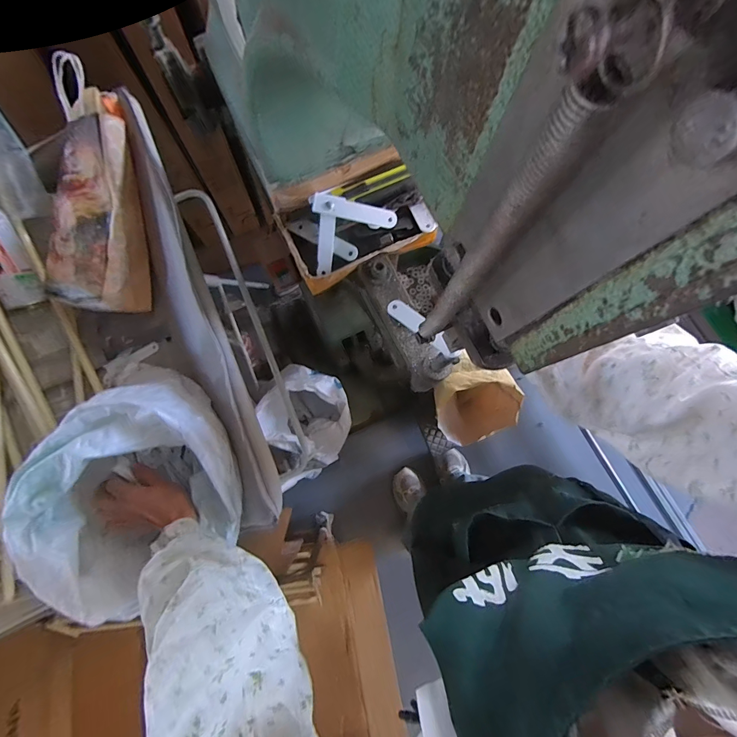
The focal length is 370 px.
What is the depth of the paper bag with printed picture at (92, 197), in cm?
57.0
